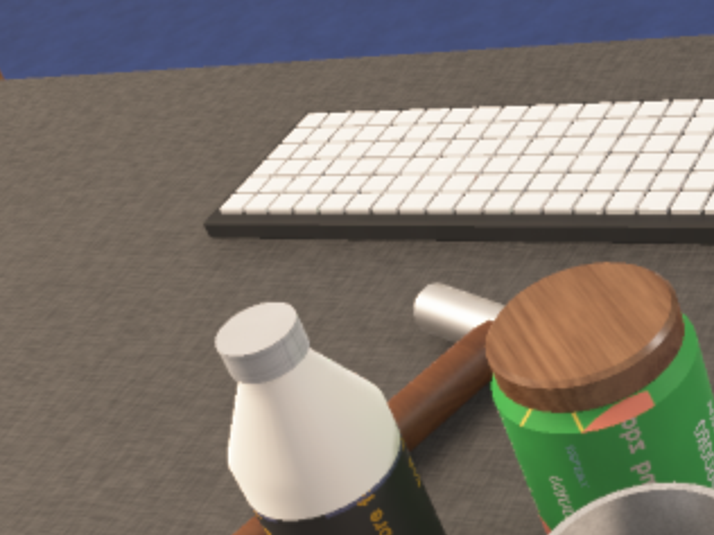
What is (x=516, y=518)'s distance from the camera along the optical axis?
0.635m

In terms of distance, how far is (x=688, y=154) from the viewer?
2.625 ft

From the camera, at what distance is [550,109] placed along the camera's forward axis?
89.8 cm

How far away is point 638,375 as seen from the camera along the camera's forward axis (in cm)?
49.5

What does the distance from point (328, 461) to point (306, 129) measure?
0.493 m

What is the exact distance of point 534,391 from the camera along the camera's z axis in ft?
1.649

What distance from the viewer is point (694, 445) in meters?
0.517

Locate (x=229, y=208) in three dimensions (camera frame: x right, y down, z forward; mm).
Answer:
(-78, -36, 934)

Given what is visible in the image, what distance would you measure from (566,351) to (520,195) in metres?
0.329

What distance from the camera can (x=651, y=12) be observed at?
272.6 centimetres

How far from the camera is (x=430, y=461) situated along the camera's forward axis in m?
0.689

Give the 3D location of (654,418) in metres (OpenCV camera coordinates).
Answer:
(0.102, 0.052, 0.501)
